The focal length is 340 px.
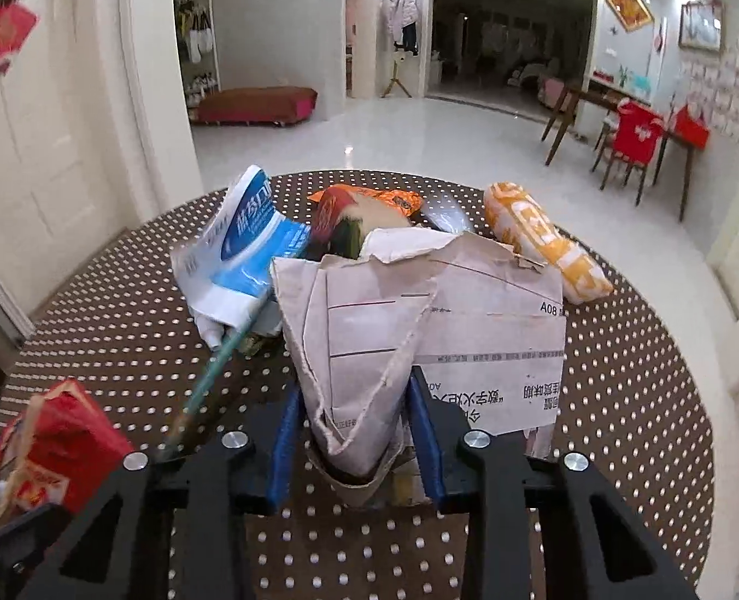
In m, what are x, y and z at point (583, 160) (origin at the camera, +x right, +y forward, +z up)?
(2.083, 2.590, 1.321)

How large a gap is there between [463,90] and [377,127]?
237.4 cm

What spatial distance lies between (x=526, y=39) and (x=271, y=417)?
5596 mm

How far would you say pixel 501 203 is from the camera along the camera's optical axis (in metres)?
0.25

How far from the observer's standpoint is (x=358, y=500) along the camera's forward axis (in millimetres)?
114

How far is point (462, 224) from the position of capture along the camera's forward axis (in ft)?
0.96

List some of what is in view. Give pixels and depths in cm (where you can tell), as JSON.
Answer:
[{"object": "blue-and-white pouch", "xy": [244, 246]}, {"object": "orange packet", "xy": [546, 240], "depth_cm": 22.6}, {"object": "torn grey paper parcel", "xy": [424, 325], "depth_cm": 12.4}]

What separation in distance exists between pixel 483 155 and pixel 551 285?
102.06 inches

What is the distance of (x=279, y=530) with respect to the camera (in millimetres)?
123

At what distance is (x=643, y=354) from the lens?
0.629 ft

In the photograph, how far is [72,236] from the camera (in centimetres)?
124.8

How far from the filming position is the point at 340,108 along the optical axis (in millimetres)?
2998

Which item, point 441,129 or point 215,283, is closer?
point 215,283

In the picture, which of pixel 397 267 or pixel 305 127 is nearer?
pixel 397 267

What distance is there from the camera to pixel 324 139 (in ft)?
8.07

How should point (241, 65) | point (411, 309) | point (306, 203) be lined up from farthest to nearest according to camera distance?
point (241, 65)
point (306, 203)
point (411, 309)

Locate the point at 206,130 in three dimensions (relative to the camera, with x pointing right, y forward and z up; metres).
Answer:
(-1.654, 2.858, 1.736)

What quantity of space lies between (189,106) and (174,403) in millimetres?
3949
